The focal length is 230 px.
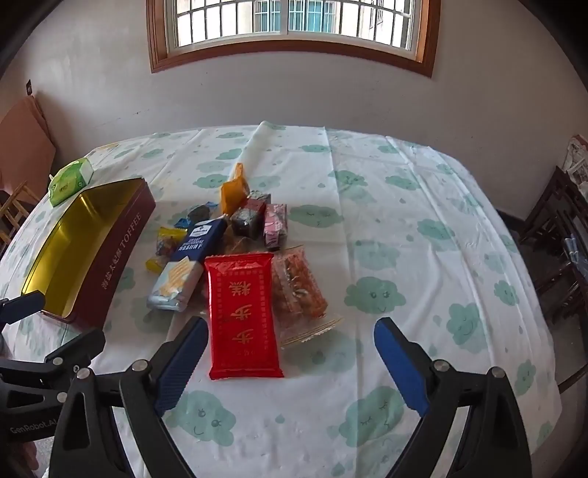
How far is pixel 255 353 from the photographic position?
6.48 inches

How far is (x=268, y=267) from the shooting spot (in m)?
0.190

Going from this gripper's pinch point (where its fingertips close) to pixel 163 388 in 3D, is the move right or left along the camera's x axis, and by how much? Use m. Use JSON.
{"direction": "left", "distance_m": 0.047}

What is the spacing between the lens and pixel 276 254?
0.755 ft

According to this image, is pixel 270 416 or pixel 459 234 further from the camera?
pixel 459 234

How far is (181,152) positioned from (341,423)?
54.0 centimetres

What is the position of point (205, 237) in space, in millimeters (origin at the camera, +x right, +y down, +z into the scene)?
(-87, -18, 222)

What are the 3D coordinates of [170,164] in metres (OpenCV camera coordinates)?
(-0.247, -0.185, 0.395)

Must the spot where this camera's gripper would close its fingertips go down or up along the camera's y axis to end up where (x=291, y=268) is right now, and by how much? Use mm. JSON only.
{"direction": "up", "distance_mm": 23}

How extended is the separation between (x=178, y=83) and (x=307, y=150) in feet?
3.662

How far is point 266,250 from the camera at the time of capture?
0.825ft

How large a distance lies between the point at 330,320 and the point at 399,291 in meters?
0.086

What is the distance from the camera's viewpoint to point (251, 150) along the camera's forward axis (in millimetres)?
401

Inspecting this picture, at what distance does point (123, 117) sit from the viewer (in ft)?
3.326

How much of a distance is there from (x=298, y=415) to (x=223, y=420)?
6.1cm

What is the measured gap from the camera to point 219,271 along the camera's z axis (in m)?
0.185

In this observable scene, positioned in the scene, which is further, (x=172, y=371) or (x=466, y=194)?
(x=466, y=194)

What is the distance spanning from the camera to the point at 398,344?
0.274ft

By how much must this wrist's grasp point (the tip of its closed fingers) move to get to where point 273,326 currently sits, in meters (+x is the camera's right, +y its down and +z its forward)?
(-0.014, 0.021, 0.046)

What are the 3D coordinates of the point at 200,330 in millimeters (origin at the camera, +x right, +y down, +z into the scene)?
(-44, 38, 103)

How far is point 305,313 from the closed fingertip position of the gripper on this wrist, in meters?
0.062

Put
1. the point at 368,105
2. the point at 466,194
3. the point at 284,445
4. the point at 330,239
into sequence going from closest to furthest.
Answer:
the point at 284,445 → the point at 330,239 → the point at 466,194 → the point at 368,105

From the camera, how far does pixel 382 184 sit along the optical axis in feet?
1.156

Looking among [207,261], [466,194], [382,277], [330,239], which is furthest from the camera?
[466,194]

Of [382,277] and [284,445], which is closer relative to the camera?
[284,445]

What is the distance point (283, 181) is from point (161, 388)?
1.084 ft

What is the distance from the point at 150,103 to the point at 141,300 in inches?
56.27
